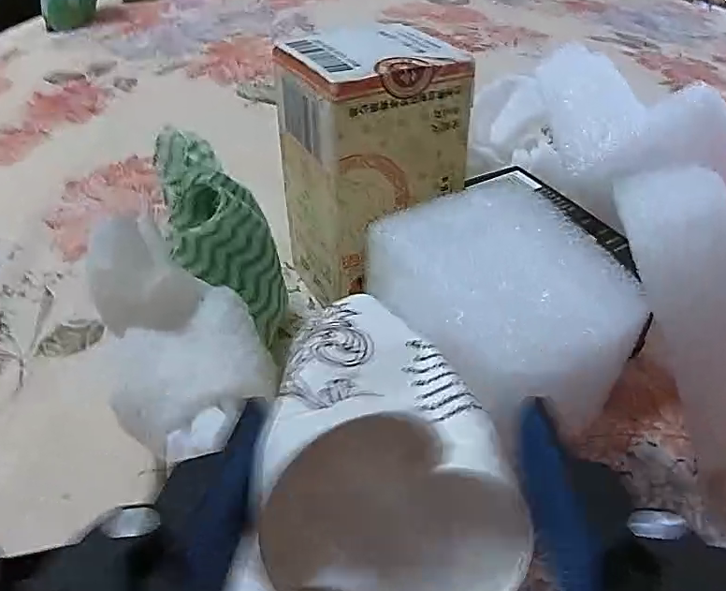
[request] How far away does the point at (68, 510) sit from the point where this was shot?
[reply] About 160 millimetres
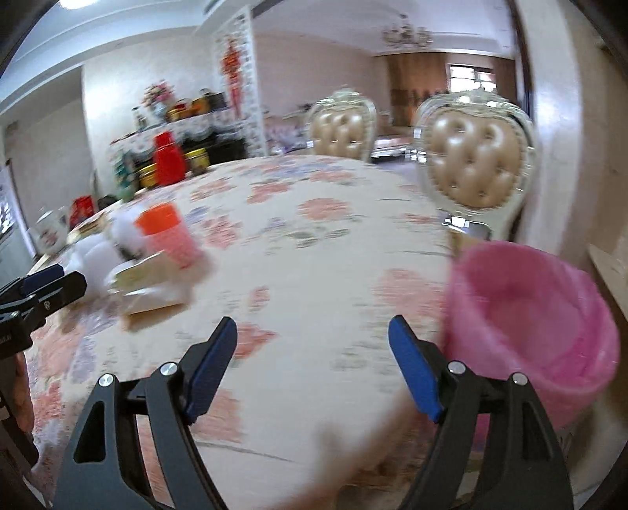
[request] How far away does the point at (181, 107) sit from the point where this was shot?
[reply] About 2183 millimetres
